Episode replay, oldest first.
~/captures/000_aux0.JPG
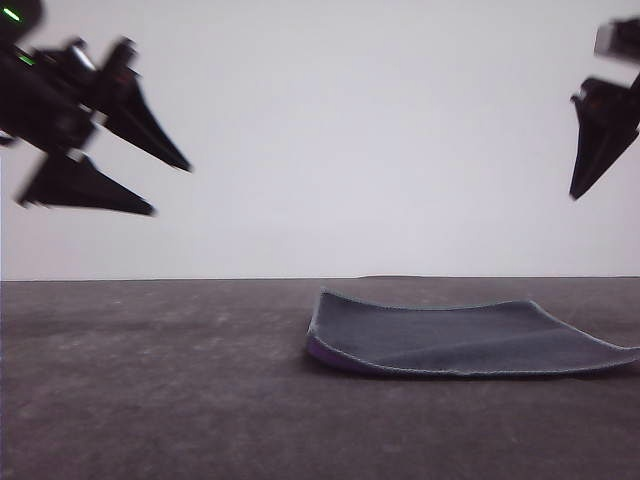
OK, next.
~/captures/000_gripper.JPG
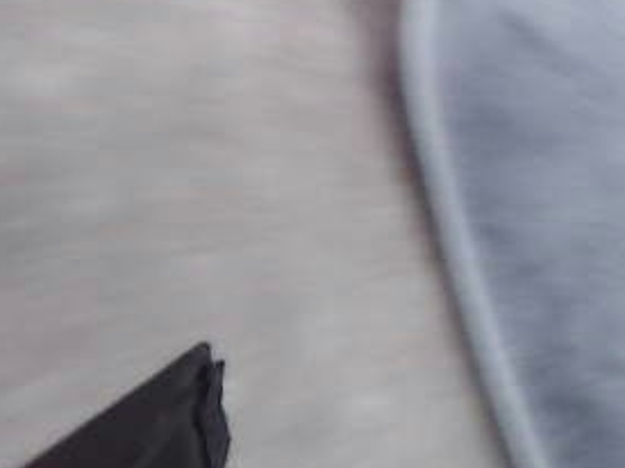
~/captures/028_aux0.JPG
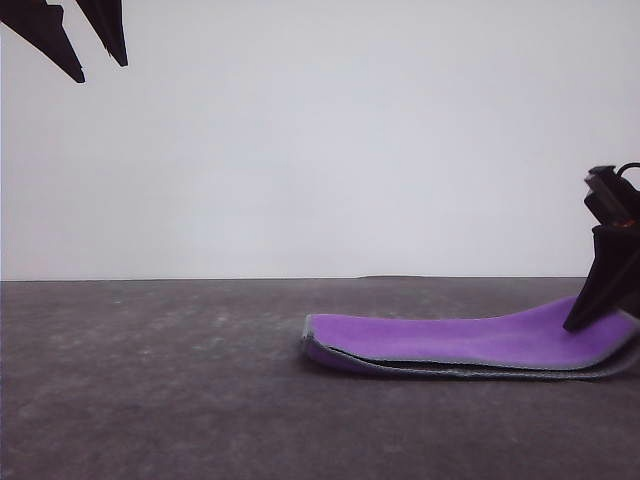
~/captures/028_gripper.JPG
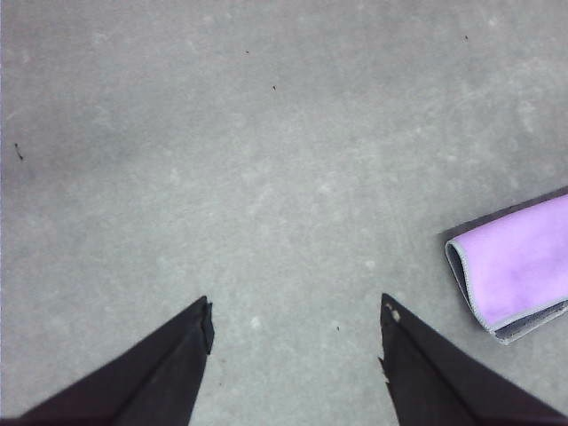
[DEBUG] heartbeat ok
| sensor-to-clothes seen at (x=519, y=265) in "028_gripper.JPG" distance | 41.6 cm |
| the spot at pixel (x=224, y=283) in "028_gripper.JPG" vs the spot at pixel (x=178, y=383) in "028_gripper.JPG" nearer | The spot at pixel (x=178, y=383) in "028_gripper.JPG" |
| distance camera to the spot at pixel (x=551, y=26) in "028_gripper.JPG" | 47.7 cm |
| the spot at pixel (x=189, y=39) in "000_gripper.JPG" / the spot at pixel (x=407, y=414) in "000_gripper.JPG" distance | 12.0 cm |
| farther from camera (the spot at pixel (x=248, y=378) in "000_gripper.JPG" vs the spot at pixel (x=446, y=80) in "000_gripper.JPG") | The spot at pixel (x=446, y=80) in "000_gripper.JPG" |
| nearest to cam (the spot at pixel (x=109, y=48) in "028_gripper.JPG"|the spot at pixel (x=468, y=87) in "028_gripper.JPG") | The spot at pixel (x=109, y=48) in "028_gripper.JPG" |
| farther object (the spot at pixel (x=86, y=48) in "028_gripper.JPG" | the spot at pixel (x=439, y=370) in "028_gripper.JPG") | The spot at pixel (x=86, y=48) in "028_gripper.JPG" |
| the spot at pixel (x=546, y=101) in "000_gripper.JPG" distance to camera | 36.0 cm |
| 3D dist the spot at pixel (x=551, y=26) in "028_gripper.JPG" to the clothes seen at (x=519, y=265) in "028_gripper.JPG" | 29.2 cm |
